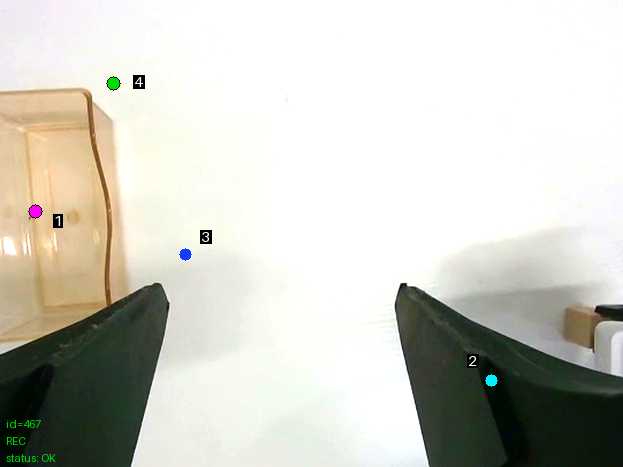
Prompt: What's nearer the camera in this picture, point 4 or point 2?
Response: point 2

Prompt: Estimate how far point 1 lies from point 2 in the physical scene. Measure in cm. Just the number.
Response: 35.4

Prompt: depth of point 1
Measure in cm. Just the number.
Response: 33.4

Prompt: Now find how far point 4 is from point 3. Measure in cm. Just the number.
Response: 14.4

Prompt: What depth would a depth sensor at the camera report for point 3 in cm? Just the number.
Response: 35.6

